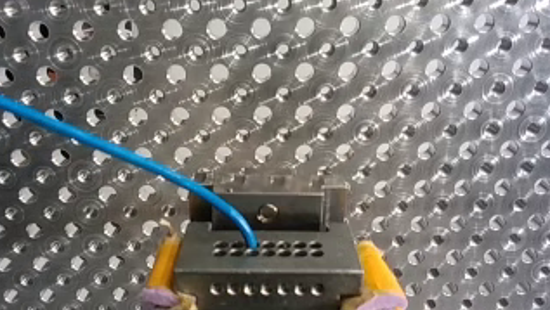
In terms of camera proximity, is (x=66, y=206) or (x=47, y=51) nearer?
(x=47, y=51)

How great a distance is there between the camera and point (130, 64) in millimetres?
242

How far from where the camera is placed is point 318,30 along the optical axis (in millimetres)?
240

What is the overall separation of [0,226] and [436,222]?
0.226m

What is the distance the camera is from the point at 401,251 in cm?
27.7

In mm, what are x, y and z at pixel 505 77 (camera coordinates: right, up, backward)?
(107, 36, -249)

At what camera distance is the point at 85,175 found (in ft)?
0.856

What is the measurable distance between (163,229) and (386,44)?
14.4 cm

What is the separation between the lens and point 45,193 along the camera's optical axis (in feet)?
0.859

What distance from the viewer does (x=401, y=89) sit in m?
0.249

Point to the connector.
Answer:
(266, 260)

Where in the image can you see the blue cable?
(66, 130)

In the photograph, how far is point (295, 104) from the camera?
250 mm

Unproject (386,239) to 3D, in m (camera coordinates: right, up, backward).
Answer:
(0.059, -0.045, -0.275)

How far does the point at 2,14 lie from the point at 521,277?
0.290 metres

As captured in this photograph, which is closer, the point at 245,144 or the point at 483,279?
the point at 245,144

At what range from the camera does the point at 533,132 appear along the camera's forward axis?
25.8 cm

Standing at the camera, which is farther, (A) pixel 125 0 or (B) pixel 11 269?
(B) pixel 11 269

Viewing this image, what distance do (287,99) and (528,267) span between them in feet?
0.525
